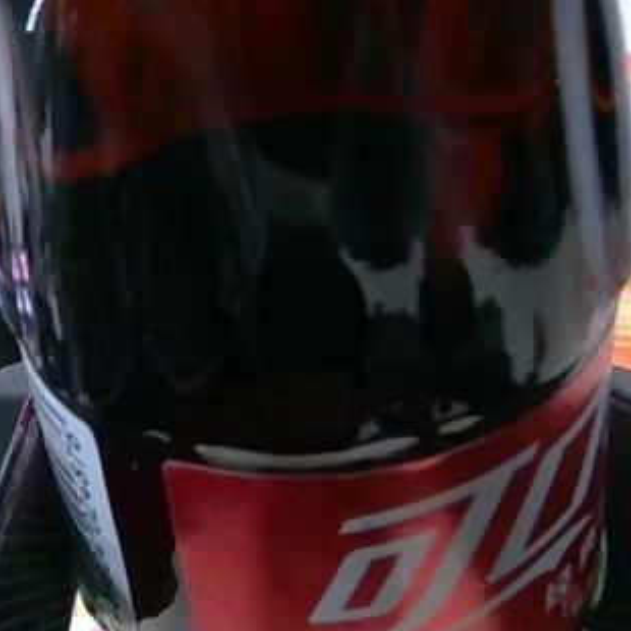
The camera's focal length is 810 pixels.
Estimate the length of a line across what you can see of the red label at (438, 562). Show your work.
Actual span ~ 3.5 cm
Endpoints: (193, 625), (601, 521)
Apparent span = sqrt((601 - 193)**2 + (625 - 521)**2) = 421 px
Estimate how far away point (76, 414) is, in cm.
6.0
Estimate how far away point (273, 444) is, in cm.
5.4
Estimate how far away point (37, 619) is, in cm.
6.7
